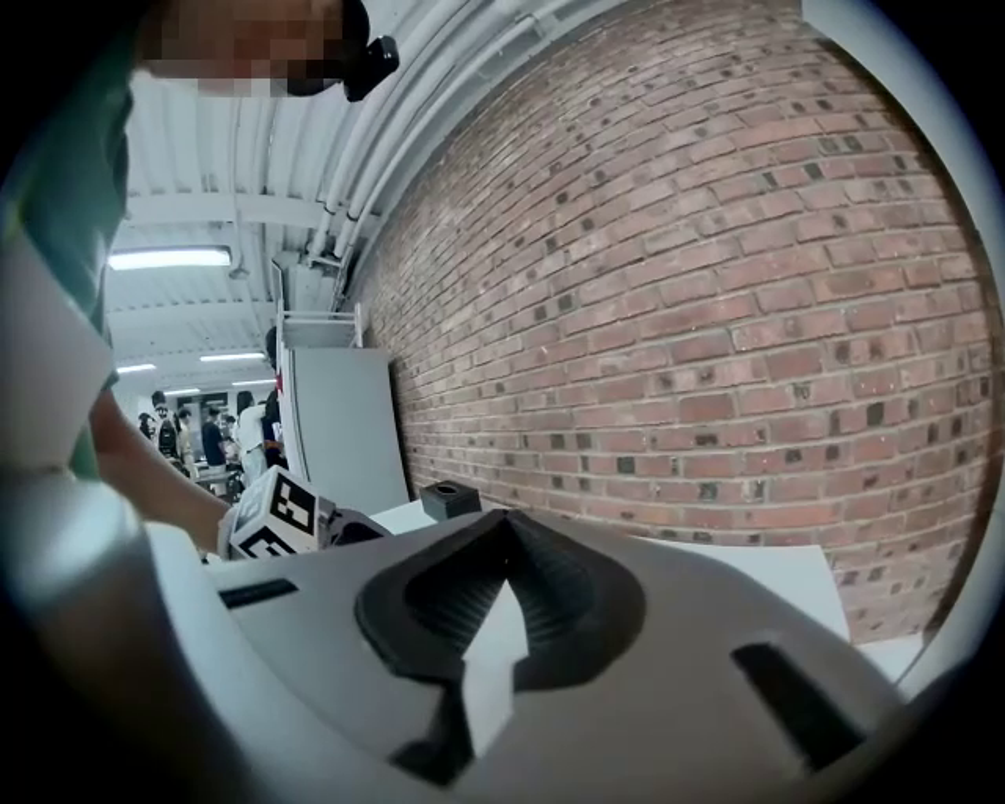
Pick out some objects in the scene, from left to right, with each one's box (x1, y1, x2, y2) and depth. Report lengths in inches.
white metal rack: [278, 303, 363, 349]; 60.6 in
white cabinet: [278, 308, 408, 515]; 41.9 in

